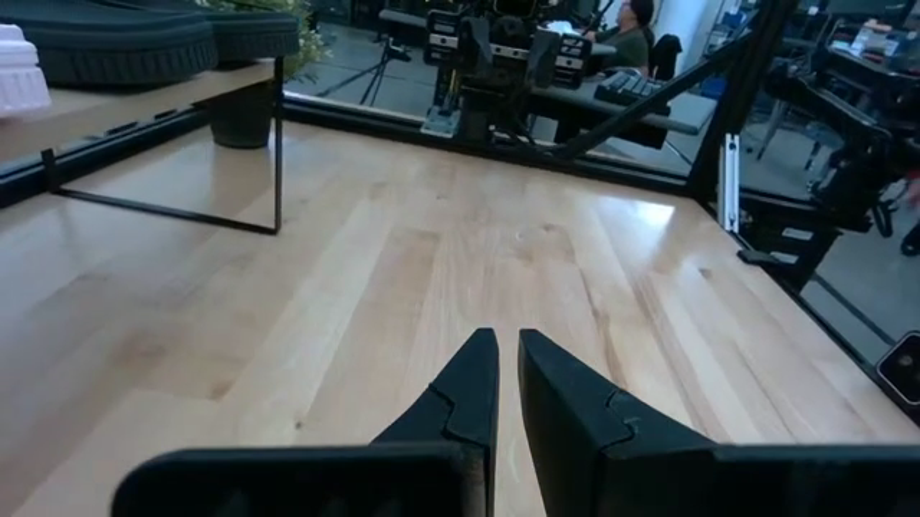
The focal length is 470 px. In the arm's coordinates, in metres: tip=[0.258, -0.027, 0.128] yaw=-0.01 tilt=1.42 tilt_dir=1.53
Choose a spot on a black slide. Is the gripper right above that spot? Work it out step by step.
Black slide: pixel (107, 45)
Spot straight below the gripper: below the image
Error right in the image ~ -0.174 m
Error up in the image ~ 0.136 m
Image right, in the arm's axes = (cos(yaw), sin(yaw)) = (cos(-0.01), sin(-0.01)) = (1.000, -0.010)
Image up, in the arm's axes = (-sin(yaw), cos(yaw)) = (0.010, 1.000)
Move = error right * image right + error up * image up = -0.174 * (1.000, -0.010) + 0.136 * (0.010, 1.000) = (-0.173, 0.138) m
New position = tip + move = (0.258, -0.027) + (-0.173, 0.138) = (0.085, 0.111) m
Distance to move = sqrt((-0.173)**2 + 0.138**2) = 0.221 m
Lined up (within 0.02 m)? 0.221 >= 0.02, so no
